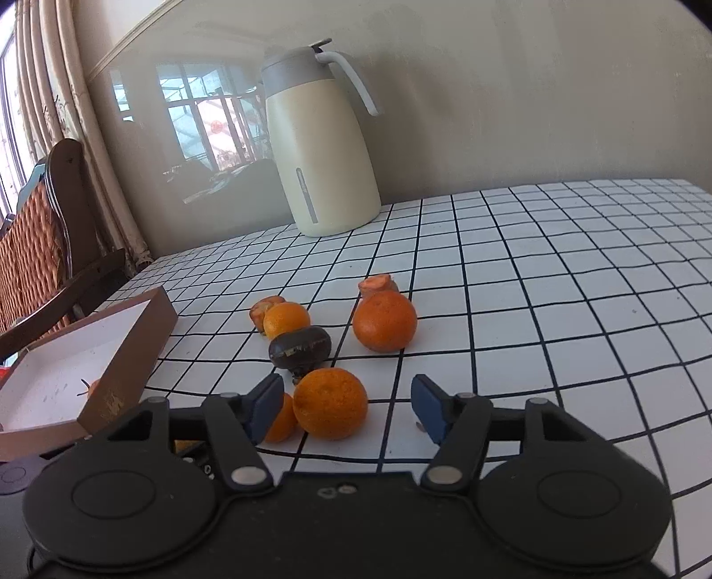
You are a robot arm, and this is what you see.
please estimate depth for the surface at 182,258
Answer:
around 621 millimeters
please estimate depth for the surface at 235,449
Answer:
around 65 millimeters
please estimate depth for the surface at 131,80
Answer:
around 502 millimeters
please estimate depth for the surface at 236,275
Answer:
around 437 millimeters
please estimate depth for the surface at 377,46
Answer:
around 404 millimeters
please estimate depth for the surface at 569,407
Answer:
around 138 millimeters
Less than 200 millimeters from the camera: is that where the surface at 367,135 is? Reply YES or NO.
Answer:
NO
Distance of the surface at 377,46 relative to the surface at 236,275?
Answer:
around 412 millimeters
